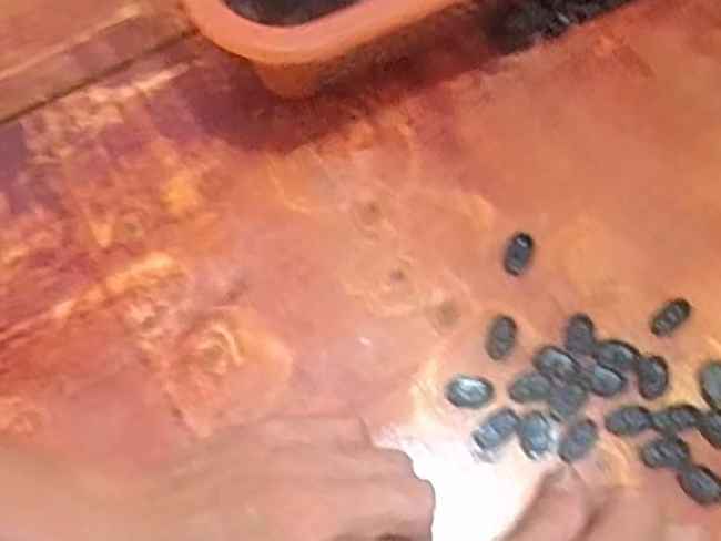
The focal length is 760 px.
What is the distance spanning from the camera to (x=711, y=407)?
0.362 metres

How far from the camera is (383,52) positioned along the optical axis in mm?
408

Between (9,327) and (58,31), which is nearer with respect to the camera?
(9,327)

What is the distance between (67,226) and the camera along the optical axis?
15.23 inches

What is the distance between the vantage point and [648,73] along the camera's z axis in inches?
17.11

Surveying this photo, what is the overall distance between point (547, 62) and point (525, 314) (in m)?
0.153

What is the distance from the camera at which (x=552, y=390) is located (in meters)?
0.363

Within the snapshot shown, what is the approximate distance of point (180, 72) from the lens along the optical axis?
0.427 metres

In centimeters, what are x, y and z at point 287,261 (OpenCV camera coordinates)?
(-3.7, -0.5, 38.7)

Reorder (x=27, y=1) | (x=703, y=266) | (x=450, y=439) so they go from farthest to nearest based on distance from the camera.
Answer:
(x=27, y=1)
(x=703, y=266)
(x=450, y=439)

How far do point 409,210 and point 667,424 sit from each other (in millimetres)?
163

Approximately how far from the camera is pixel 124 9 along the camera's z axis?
1.431 feet

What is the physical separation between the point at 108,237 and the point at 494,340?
0.652 ft

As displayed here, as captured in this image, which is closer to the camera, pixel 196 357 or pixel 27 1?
pixel 196 357

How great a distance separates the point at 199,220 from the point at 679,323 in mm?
246

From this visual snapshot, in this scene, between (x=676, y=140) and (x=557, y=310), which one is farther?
(x=676, y=140)

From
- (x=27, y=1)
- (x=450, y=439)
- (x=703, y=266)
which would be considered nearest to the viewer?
(x=450, y=439)

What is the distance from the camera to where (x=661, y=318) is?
1.238ft

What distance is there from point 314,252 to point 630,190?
171mm

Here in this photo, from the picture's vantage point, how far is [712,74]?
435 mm

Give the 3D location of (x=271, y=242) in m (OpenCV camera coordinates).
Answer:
(-0.046, -0.014, 0.390)

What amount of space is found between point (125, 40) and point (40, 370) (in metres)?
0.190

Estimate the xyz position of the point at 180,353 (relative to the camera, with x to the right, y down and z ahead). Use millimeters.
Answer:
(-86, 39, 364)
